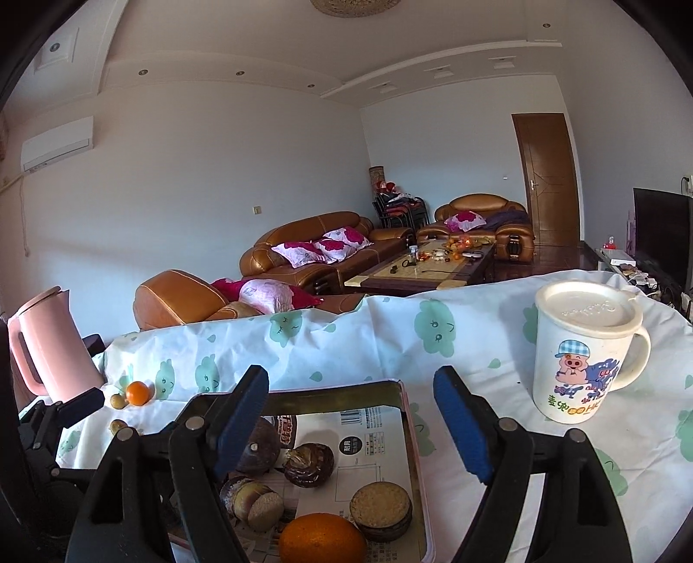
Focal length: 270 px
lens-to-surface at (489, 339) distance - 0.25 m
lens-to-surface at (162, 211) distance - 1.92 m
nearer item, the surface at (550, 431) vs the surface at (551, 254) - the surface at (550, 431)
nearest to cam (the surface at (444, 463)|the surface at (338, 73)) - the surface at (444, 463)
depth reading for the surface at (155, 128) - 1.67 m
est. distance the surface at (551, 254) to the surface at (155, 128) - 4.99 m
